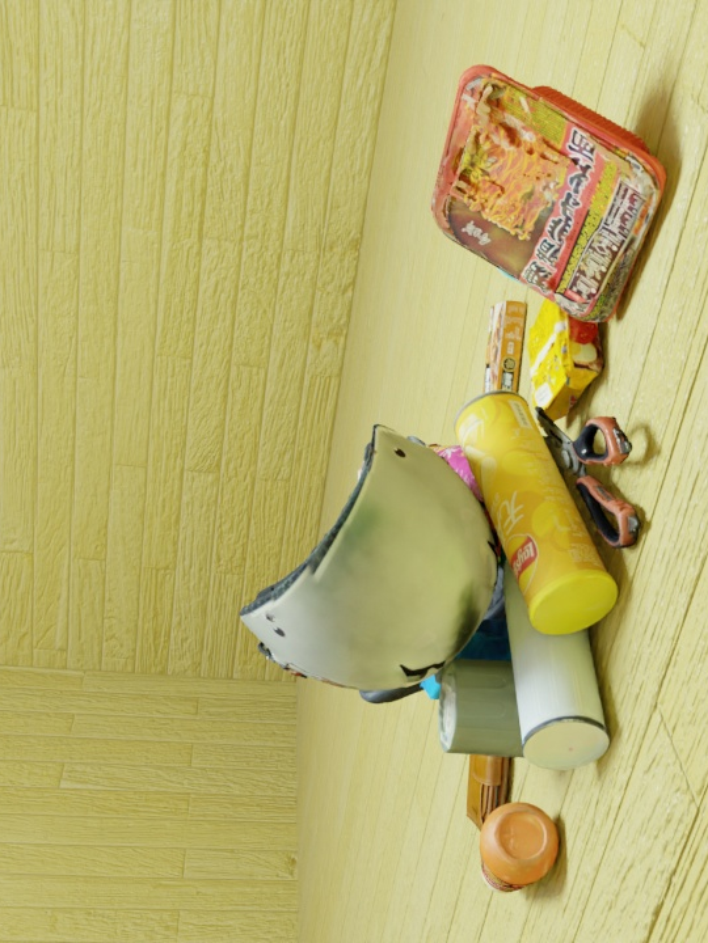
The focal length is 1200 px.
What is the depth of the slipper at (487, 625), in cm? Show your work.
Opposite edges: (361, 698), (503, 566)
Actual size across the view ≈ 20.8 cm
Size in the image = √((503 - 361)² + (698 - 566)²) = 194 px
Depth = focal length × actual size / size in the image = 1200 × 20.8 / 194 = 128.7 cm
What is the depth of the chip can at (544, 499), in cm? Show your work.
Opposite edges: (487, 393), (584, 630)
Actual size across the view ≈ 20.9 cm
Size in the image = √((584 - 487)² + (630 - 393)²) = 256 px
Depth = focal length × actual size / size in the image = 1200 × 20.9 / 256 = 98.0 cm
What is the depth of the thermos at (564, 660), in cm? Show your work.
Opposite edges: (508, 565), (532, 765)
Actual size across the view ≈ 16.6 cm
Size in the image = √((532 - 508)² + (765 - 565)²) = 201 px
Depth = focal length × actual size / size in the image = 1200 × 16.6 / 201 = 99.1 cm
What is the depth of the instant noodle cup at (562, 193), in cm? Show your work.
Opposite edges: (442, 151), (645, 239)
Actual size across the view ≈ 17.8 cm
Size in the image = √((645 - 442)² + (239 - 151)²) = 221 px
Depth = focal length × actual size / size in the image = 1200 × 17.8 / 221 = 96.7 cm
